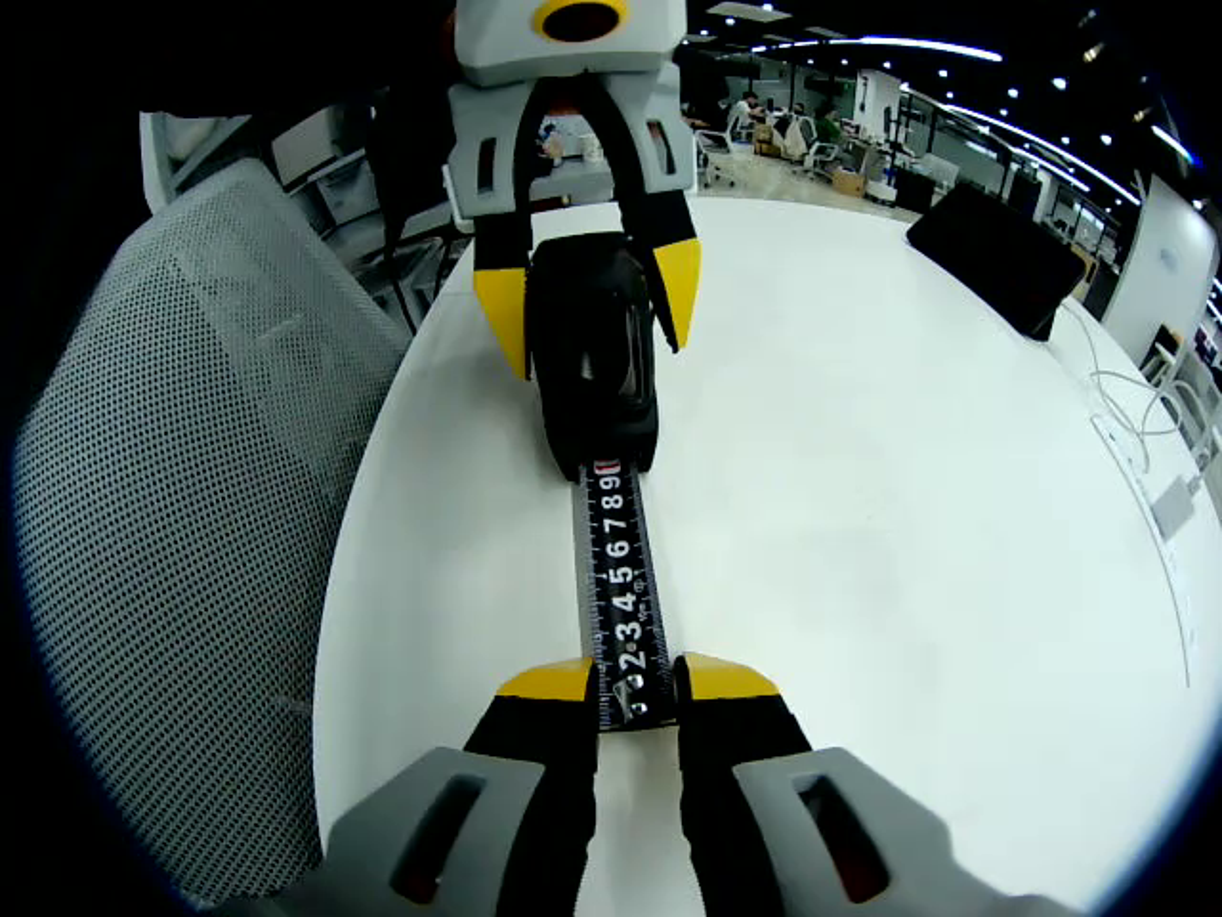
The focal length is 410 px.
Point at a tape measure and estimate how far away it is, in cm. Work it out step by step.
Position in the image: (621, 591)
Endpoints: (585, 599), (655, 590)
Span in pixels = sqrt((655 - 585)^2 + (599 - 590)^2) = 71 px
Real span ≈ 2.3 cm
Depth = focal length * real span / span in pixels = 410 * 2.3 / 71 = 13.3 cm
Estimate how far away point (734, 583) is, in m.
0.142
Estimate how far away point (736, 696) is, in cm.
8.1
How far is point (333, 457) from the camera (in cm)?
19.1
